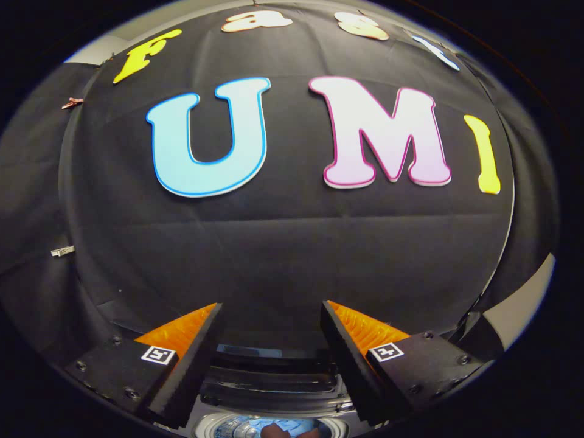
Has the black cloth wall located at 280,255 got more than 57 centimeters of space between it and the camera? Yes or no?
No

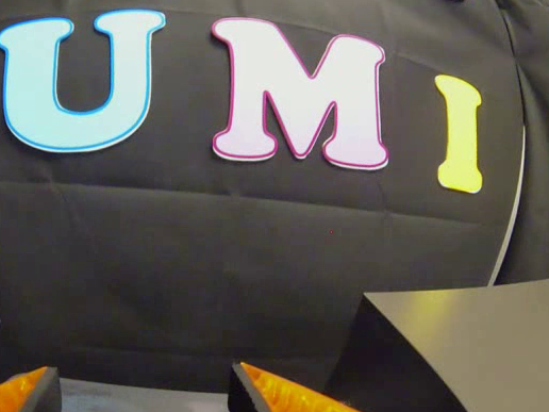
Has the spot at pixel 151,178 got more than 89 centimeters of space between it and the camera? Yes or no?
No

